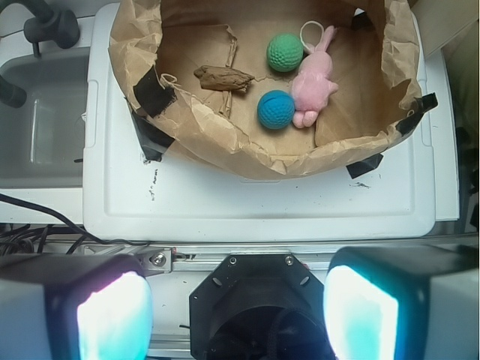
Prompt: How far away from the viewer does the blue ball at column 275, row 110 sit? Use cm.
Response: 25.7 cm

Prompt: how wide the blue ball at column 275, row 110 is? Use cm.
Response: 3.9 cm

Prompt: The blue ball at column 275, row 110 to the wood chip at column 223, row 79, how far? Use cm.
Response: 7.2 cm

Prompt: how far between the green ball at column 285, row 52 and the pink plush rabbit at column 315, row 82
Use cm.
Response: 4.8 cm

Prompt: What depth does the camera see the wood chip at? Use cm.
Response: 27.8 cm

